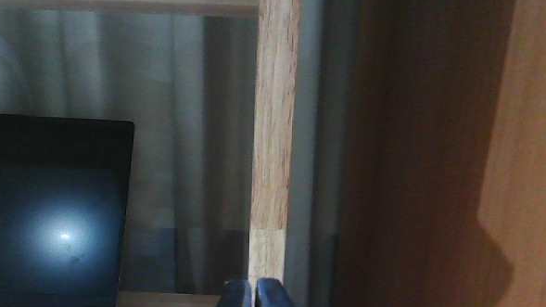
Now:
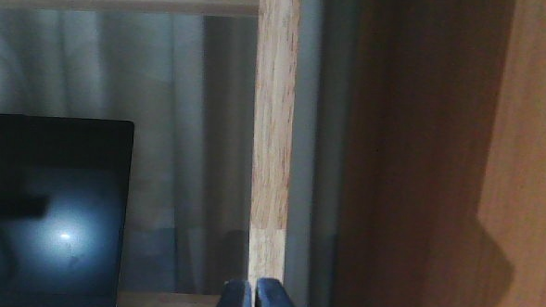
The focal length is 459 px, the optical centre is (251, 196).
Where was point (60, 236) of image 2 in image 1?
[60, 236]
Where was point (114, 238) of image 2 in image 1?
[114, 238]
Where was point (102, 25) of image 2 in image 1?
[102, 25]
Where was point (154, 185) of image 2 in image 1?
[154, 186]
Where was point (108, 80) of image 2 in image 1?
[108, 80]
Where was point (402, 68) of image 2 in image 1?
[402, 68]
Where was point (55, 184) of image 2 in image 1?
[55, 184]
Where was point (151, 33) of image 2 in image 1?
[151, 34]
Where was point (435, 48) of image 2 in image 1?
[434, 49]
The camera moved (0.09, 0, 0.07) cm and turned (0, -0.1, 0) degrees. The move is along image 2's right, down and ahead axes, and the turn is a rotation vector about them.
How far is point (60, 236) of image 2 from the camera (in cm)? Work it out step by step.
Same point in image 1: (60, 236)
Lens distortion: small
With the camera's turn undone = (60, 236) rotated by (0, 0.1, 0) degrees = (61, 236)
Parallax in x = 61 - 60 = 1 px, too small to triangulate
Depth by eye: about 50.8 cm
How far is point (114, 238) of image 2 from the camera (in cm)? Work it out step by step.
Same point in image 1: (114, 238)
Lens distortion: small
With the camera's turn undone = (114, 238) rotated by (0, 0.1, 0) degrees = (115, 238)
Parallax in x = 115 - 114 = 1 px, too small to triangulate
Depth by eye: about 51.2 cm
